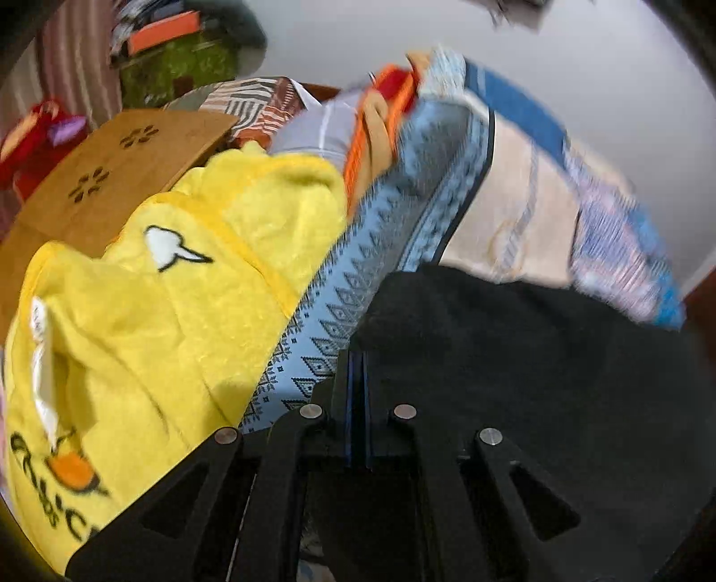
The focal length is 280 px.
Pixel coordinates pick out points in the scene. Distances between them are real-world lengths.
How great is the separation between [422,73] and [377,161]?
0.476ft

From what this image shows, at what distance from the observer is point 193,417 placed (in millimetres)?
115

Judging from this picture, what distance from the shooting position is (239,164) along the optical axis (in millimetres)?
193

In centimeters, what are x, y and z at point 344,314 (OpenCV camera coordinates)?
(-0.9, 1.8, 18.7)

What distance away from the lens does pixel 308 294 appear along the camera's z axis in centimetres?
18.2

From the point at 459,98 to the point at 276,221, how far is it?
0.708 feet

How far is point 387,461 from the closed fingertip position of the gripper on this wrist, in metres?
0.07

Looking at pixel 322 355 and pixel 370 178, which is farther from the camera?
pixel 370 178

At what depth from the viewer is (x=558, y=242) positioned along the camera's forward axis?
24.9cm

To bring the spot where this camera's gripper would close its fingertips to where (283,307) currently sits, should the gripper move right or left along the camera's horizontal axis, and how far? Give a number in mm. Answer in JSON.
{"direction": "left", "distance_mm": 48}

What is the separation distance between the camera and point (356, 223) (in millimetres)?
217

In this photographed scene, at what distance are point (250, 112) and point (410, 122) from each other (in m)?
0.49

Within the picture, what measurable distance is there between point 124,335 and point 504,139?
0.35 metres

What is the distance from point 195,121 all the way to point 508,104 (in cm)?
48.7

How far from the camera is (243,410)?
13.1cm

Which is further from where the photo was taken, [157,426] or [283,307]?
[283,307]

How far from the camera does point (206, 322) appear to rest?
0.14 m

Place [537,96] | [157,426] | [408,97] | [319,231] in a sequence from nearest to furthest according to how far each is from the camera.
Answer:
[157,426]
[319,231]
[408,97]
[537,96]

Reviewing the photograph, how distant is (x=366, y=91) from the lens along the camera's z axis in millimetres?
242

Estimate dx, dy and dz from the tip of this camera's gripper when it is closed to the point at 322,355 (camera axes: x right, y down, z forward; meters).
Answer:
(-0.022, 0.006, 0.036)

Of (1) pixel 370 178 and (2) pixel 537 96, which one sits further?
(2) pixel 537 96

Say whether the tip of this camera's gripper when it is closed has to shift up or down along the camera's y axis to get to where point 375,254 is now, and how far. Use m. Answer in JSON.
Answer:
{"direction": "up", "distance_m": 0.062}

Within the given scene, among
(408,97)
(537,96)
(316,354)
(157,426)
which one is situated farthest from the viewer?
(537,96)

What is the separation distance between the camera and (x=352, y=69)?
2.924 feet

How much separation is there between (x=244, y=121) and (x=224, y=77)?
2.664 ft

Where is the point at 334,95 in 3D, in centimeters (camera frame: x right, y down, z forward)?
(-5.2, -42.5, 49.5)

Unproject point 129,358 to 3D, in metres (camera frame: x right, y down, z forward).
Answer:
(-0.125, 0.038, 0.108)
